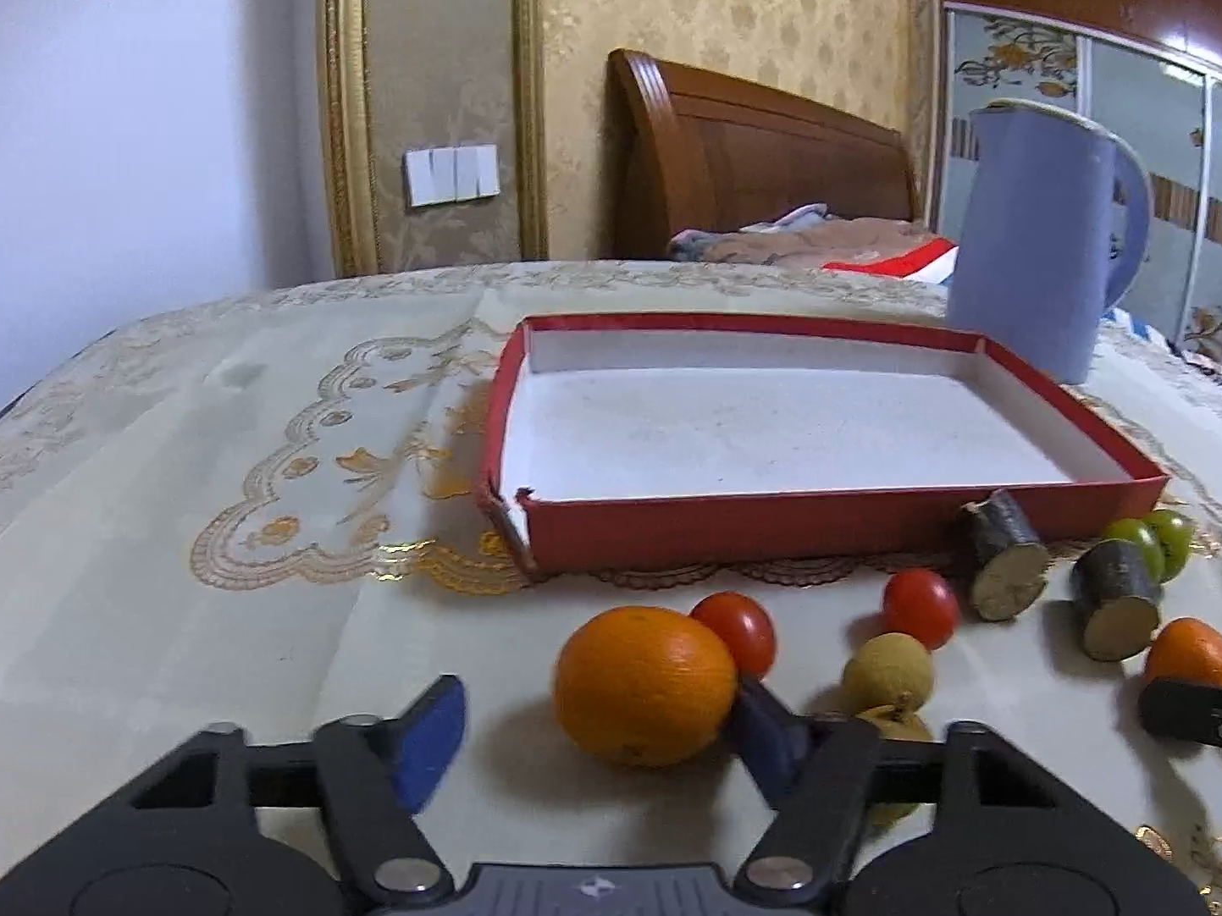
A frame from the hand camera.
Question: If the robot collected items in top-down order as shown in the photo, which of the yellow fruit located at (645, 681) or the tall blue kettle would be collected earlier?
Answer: The tall blue kettle.

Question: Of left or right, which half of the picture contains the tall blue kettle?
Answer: Right.

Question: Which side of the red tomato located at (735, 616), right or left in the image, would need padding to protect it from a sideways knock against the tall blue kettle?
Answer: Right.

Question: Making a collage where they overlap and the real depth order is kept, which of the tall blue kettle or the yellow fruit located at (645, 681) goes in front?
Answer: The yellow fruit.

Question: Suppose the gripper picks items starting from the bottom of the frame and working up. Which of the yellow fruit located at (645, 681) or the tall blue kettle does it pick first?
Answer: The yellow fruit.

